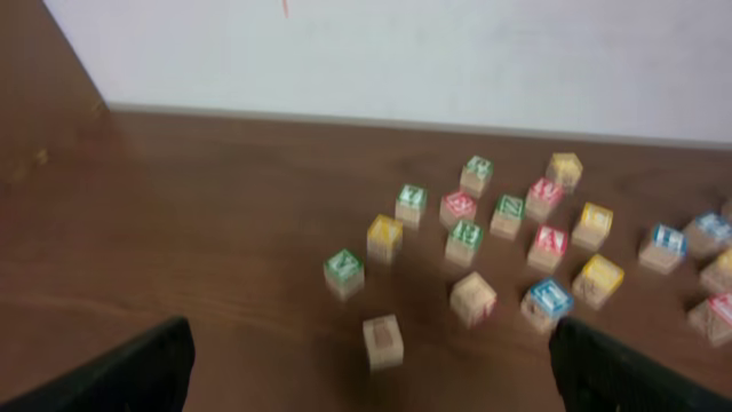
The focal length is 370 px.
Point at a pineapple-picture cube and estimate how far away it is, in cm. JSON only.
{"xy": [476, 175], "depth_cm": 45.9}
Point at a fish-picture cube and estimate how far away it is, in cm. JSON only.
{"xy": [547, 302], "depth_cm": 34.0}
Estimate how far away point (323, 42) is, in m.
0.505
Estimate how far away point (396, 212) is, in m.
0.441
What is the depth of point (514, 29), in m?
0.459
